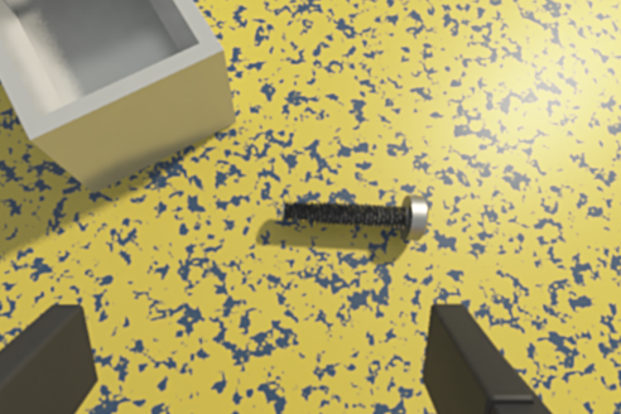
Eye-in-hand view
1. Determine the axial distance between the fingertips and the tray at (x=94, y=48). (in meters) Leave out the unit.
0.130
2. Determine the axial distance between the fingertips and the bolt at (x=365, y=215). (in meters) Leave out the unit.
0.082
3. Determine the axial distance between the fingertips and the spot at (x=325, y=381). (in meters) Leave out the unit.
0.055
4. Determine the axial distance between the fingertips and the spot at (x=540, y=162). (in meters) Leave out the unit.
0.114
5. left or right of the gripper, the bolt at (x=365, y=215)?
right
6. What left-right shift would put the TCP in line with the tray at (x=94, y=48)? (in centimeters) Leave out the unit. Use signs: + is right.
-8.6
